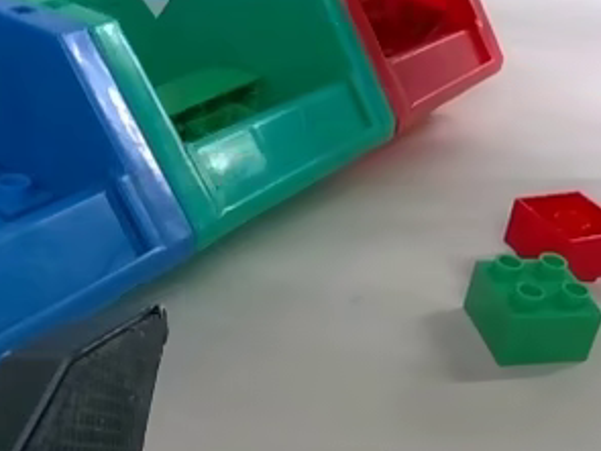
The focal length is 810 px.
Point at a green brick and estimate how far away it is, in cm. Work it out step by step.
Location: (532, 313)
Edges: (467, 312), (597, 306)
Apparent span = sqrt((597 - 467)^2 + (312 - 306)^2) = 130 px
Physical span: about 4.2 cm
Depth = focal length * physical span / apparent span = 810 * 4.2 / 130 = 26.2 cm
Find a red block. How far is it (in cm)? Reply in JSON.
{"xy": [565, 223], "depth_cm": 29.8}
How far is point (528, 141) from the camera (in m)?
0.41
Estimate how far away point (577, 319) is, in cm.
24.6
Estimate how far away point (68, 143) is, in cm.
21.4
